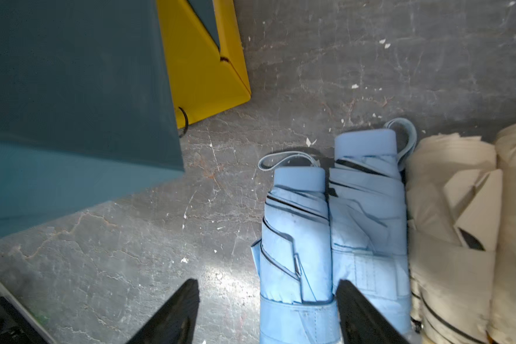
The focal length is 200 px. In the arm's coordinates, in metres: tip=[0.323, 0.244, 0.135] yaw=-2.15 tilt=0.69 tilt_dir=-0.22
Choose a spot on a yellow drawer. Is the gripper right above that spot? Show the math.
Yellow drawer: at (203, 60)
Going straight down, the gripper lands at: (303, 255)
Offset right in the image ≈ -0.078 m
Offset up in the image ≈ 0.156 m
Image right, in the arm's axes = (cos(yaw), sin(yaw)) = (cos(-2.15), sin(-2.15)) = (-0.547, -0.837)
Image up, in the arm's axes = (-sin(yaw), cos(yaw)) = (0.837, -0.547)
Move = offset right × image right + offset up × image up = -0.078 × (-0.547, -0.837) + 0.156 × (0.837, -0.547) = (0.173, -0.020) m
Target = tip + move = (0.323, 0.244) + (0.173, -0.020) = (0.496, 0.224) m
Length of the move = √(0.173² + (-0.020)²) = 0.174 m
Lined up (within 0.02 m)? 0.174 ≥ 0.02, so no
